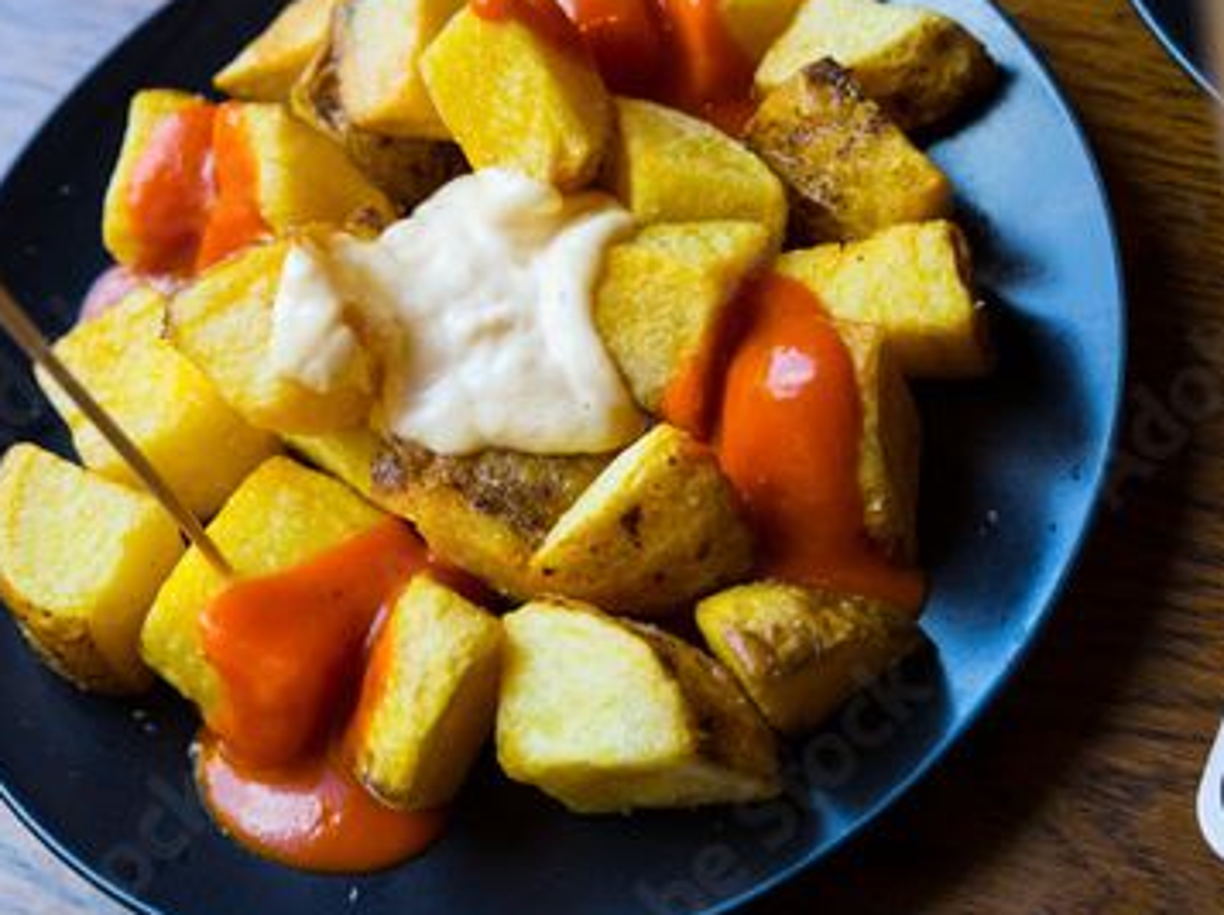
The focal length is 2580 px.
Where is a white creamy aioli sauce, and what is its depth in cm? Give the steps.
Location: (468, 320)
Edge pixels: (276, 303), (598, 334)
Span in pixels = sqrt((598 - 276)^2 + (334 - 303)^2) = 323 px
Real span: about 4.5 cm
Distance from the camera = focal length * real span / span in pixels = 2580 * 4.5 / 323 = 35.9 cm
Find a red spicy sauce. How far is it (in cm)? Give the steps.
Location: (306, 707)
Edge pixels: (293, 865), (327, 550)
Span in pixels = sqrt((327 - 293)^2 + (865 - 550)^2) = 317 px
Real span: about 4.2 cm
Distance from the camera = focal length * real span / span in pixels = 2580 * 4.2 / 317 = 34.2 cm
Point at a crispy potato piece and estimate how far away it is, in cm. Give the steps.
Location: (625, 714)
Edge pixels: (505, 669), (776, 776)
Span in pixels = sqrt((776 - 505)^2 + (776 - 669)^2) = 291 px
Real span: about 3.6 cm
Distance from the camera = focal length * real span / span in pixels = 2580 * 3.6 / 291 = 31.9 cm
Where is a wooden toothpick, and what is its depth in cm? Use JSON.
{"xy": [32, 340], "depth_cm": 32.0}
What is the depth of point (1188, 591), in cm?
33.0
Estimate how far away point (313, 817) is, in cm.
33.8
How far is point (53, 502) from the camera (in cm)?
36.4
